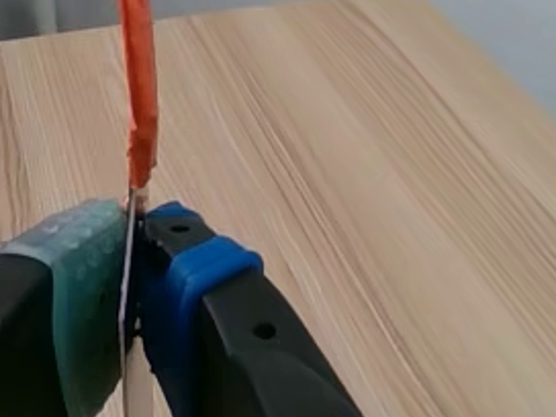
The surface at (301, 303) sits 47.3 cm from the camera.
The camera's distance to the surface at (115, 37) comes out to 66.4 cm.
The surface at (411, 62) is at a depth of 67.8 cm.
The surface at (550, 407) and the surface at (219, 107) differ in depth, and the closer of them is the surface at (550, 407).
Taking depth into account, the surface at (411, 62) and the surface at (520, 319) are 27.5 cm apart.
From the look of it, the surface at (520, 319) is 47.9 cm from the camera.
